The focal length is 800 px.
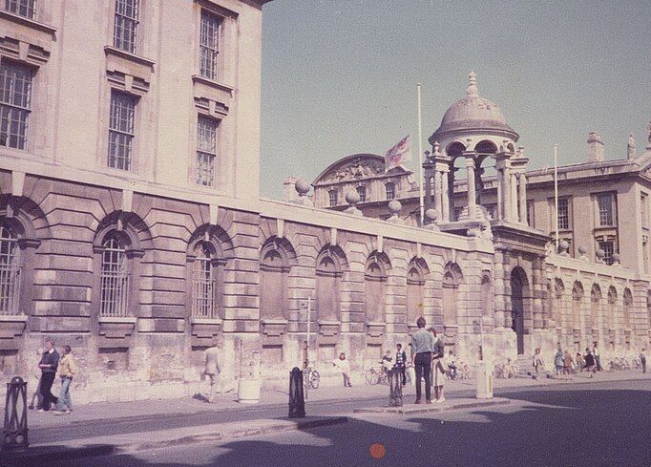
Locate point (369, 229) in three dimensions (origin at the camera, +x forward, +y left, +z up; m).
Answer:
(35.54, -1.97, 0.17)

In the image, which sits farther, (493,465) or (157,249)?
(157,249)

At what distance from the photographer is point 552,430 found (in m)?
15.3

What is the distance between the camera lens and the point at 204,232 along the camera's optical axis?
88.8ft

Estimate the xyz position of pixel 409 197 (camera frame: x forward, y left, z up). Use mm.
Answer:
(73033, -7625, 3309)

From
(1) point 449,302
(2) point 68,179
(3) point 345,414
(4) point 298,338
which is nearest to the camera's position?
(3) point 345,414

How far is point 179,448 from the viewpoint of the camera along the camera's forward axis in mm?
12552

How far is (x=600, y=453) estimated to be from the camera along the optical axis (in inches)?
483

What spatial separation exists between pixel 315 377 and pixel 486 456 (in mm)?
19400

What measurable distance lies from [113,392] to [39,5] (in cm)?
1119

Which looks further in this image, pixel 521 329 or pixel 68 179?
pixel 521 329

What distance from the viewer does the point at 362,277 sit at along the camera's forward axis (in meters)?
34.8

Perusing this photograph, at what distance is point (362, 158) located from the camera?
75.8 metres

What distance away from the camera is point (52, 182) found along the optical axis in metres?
22.2

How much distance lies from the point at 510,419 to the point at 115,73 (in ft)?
50.8

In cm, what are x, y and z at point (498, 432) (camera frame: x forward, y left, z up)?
(1489, -323, -370)

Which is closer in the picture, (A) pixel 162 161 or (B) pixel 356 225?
(A) pixel 162 161

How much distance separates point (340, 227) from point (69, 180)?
1369 centimetres

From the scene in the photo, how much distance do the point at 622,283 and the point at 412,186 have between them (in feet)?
66.7

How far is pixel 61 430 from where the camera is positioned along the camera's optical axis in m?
16.2

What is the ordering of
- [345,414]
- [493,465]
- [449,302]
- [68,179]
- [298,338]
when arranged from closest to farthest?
[493,465] < [345,414] < [68,179] < [298,338] < [449,302]

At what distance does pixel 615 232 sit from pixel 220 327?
49473 mm

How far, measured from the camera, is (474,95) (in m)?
48.4
